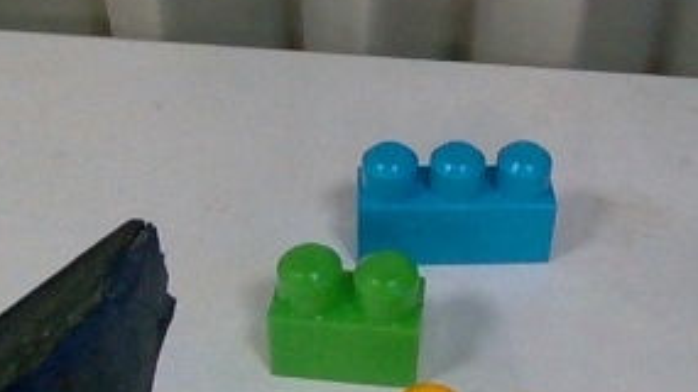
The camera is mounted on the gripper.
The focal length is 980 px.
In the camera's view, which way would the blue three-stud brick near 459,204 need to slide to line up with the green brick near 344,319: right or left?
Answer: left
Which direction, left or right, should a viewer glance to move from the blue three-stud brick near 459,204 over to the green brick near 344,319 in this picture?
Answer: left
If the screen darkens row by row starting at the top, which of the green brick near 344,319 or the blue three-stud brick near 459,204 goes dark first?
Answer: the blue three-stud brick
